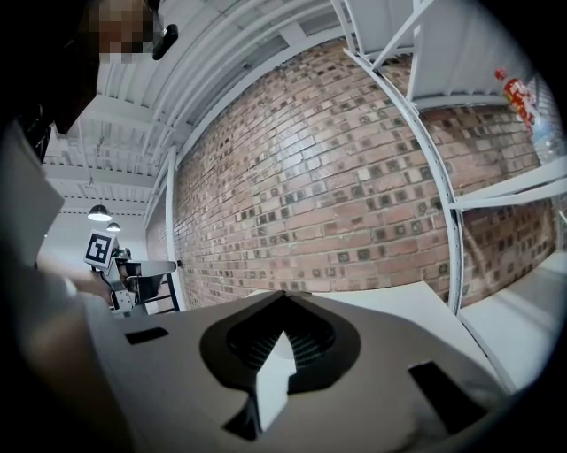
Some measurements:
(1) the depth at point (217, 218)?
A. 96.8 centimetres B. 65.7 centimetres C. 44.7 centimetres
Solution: A
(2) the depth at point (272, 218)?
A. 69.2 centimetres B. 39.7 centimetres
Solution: A
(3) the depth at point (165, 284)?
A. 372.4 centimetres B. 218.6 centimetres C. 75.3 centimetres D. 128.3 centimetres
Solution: D
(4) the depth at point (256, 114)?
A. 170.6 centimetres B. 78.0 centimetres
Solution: B
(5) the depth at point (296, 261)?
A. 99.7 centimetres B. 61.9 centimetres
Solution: B
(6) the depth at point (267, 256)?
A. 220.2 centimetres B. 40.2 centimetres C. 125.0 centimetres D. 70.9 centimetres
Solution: D
